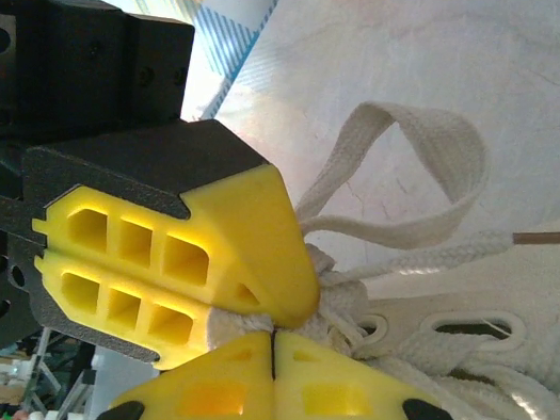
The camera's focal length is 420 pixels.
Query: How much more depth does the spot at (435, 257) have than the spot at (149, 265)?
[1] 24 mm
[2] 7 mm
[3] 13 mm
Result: [1] 24 mm
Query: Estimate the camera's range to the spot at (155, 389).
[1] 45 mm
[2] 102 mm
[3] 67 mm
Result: [3] 67 mm
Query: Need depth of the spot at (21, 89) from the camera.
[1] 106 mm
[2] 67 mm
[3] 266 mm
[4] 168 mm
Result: [1] 106 mm
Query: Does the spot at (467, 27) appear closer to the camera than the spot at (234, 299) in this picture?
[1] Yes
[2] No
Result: [2] No
